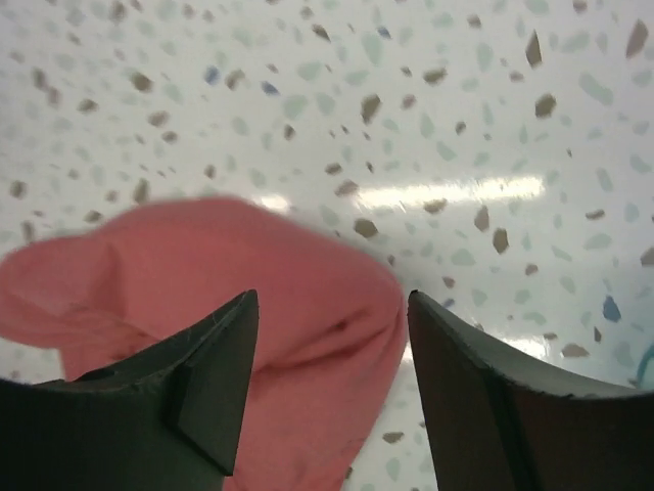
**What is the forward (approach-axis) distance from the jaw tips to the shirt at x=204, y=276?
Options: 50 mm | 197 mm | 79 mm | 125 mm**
125 mm

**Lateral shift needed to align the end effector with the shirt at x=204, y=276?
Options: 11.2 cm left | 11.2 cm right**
11.2 cm left

